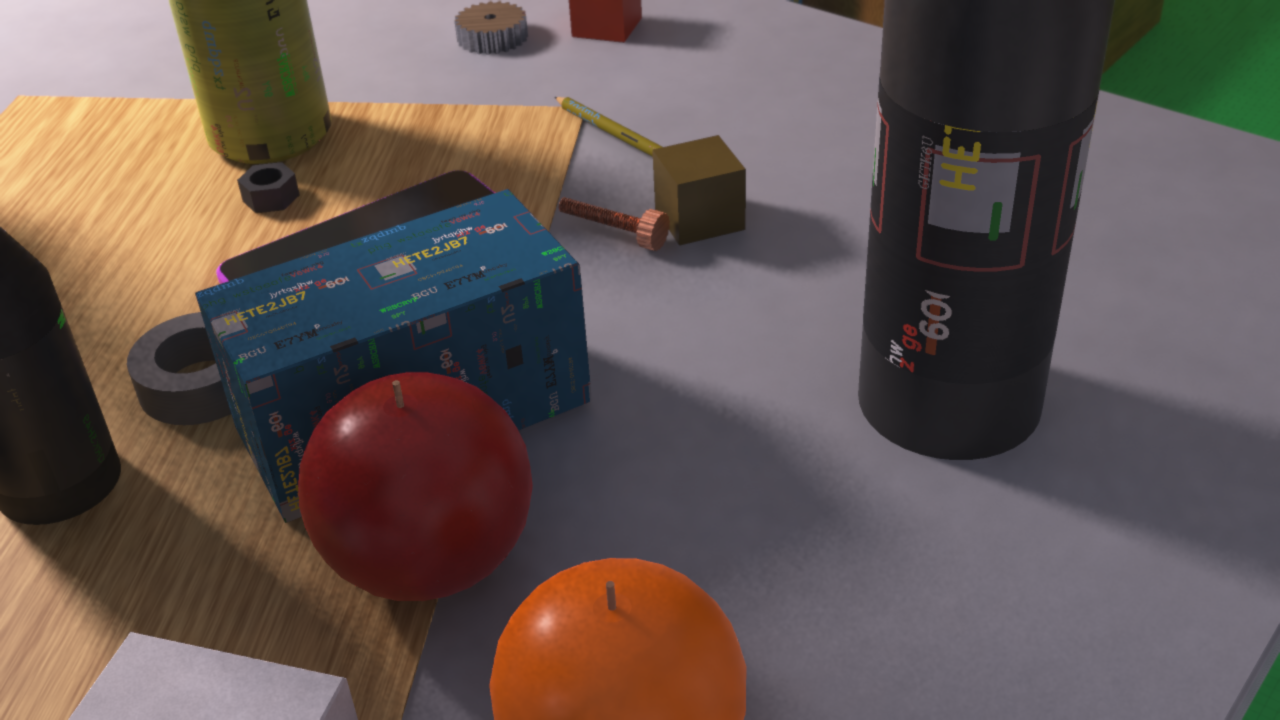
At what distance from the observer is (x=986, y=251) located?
0.505 m

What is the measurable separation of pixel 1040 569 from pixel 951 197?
0.142 metres

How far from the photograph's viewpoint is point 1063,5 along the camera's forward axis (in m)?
0.451

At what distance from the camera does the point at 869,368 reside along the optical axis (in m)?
0.574

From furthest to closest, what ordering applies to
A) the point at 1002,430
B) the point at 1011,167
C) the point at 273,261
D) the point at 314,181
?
the point at 314,181 → the point at 273,261 → the point at 1002,430 → the point at 1011,167

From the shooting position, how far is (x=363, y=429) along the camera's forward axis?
484 mm

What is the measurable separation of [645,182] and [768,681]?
32.6cm

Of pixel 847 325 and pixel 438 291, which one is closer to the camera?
pixel 438 291

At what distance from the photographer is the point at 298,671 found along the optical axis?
435 millimetres

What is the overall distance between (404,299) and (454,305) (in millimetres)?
20

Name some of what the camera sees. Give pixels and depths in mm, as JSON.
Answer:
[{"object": "cube", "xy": [700, 189], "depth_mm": 678}]

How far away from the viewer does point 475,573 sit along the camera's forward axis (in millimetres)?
496

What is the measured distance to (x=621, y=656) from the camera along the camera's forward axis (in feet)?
1.343

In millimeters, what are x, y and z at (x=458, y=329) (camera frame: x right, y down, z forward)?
(-70, -12, 546)

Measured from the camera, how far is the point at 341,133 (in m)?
0.792

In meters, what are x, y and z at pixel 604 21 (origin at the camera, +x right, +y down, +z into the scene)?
(-0.021, -0.205, 0.859)

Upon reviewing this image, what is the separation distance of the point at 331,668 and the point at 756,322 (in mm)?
250

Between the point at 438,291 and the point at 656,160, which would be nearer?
the point at 438,291
